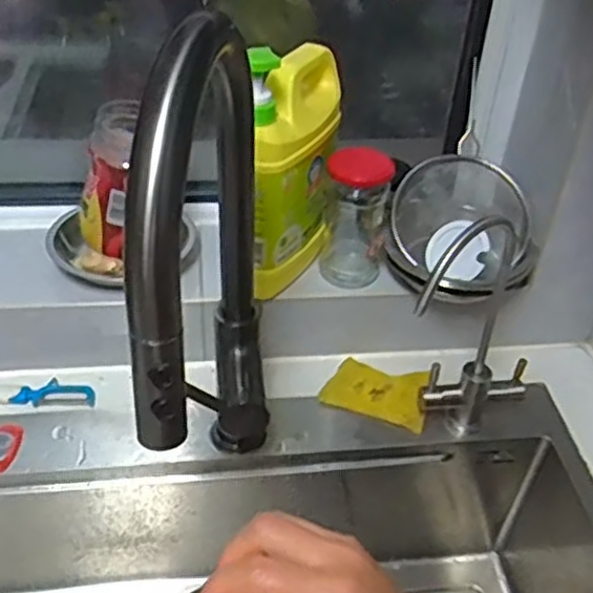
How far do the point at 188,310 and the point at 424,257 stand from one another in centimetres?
25.7

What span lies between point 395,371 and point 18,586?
47.8 centimetres

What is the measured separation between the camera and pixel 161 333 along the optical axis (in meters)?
0.37

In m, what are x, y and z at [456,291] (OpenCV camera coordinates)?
(0.158, -0.005, 0.720)

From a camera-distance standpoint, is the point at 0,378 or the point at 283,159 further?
the point at 0,378

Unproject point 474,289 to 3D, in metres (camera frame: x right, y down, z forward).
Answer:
(0.174, -0.007, 0.711)

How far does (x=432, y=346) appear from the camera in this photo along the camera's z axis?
0.82 metres

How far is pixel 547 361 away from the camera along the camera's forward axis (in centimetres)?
82.6

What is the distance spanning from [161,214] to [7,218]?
1.765 feet

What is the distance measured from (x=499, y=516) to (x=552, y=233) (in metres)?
0.34

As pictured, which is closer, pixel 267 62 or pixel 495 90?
pixel 267 62

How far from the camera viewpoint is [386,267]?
0.78m

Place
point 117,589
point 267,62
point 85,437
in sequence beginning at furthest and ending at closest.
point 117,589 → point 85,437 → point 267,62

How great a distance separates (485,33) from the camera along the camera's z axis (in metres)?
0.77

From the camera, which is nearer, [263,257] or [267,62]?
[267,62]

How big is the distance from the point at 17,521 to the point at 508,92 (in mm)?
686

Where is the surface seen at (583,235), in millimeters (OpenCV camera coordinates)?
(305, -65, 772)

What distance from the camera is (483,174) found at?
803 millimetres

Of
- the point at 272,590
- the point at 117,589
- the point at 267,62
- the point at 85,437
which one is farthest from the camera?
the point at 117,589

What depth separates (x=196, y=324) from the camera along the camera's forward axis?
778mm

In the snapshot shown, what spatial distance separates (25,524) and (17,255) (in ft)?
0.91

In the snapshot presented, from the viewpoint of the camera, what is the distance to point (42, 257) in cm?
76.7

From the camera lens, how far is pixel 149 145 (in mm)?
348
